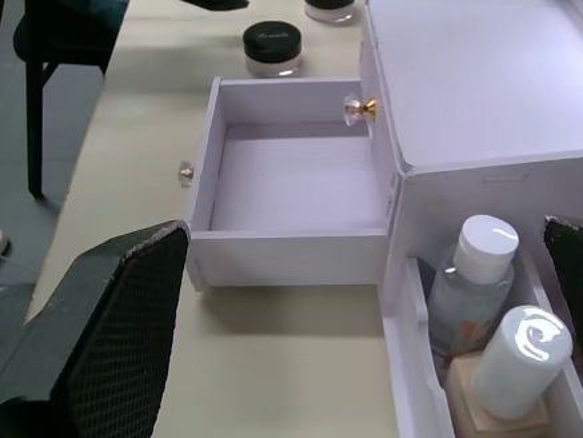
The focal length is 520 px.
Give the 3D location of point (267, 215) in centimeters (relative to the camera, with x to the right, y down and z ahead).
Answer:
(-1.6, -0.3, 35.3)

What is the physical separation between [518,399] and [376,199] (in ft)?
0.60

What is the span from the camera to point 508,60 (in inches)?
10.73

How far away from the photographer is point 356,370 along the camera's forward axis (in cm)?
29.2

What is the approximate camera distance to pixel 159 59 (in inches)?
18.90

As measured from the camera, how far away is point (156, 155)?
40.3cm

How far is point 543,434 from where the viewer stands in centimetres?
22.3

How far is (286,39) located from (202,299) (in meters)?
0.25

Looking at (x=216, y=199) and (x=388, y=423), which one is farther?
(x=216, y=199)

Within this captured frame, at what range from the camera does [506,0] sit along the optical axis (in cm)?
31.4

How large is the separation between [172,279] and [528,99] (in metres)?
0.22

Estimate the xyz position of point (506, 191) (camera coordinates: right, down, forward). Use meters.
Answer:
(0.095, -0.012, 0.228)

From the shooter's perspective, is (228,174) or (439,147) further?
(228,174)

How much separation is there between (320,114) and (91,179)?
17.5cm

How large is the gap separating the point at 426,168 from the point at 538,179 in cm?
5.0

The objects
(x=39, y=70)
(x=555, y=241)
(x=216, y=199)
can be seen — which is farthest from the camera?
(x=39, y=70)

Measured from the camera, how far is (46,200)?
4.458 ft

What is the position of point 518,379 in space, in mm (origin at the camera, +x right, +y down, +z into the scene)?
(78, 55, 178)

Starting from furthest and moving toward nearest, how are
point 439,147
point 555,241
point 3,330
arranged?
1. point 3,330
2. point 439,147
3. point 555,241

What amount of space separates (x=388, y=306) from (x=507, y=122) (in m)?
0.12

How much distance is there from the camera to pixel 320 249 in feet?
0.95

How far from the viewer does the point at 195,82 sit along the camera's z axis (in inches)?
18.02

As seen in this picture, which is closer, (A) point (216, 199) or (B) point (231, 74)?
(A) point (216, 199)
